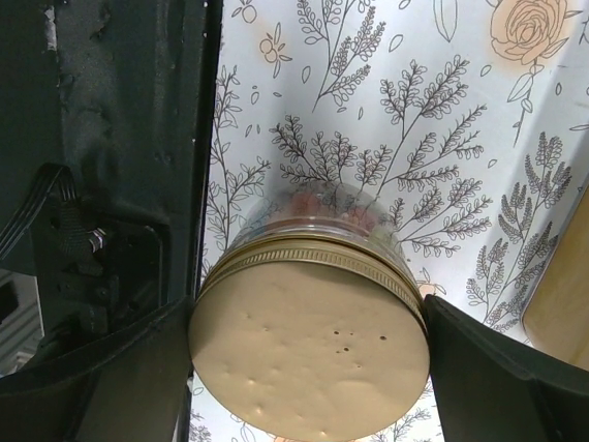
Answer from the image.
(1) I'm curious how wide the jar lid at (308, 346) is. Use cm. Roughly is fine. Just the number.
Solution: 7
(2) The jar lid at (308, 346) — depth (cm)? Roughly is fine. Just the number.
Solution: 13
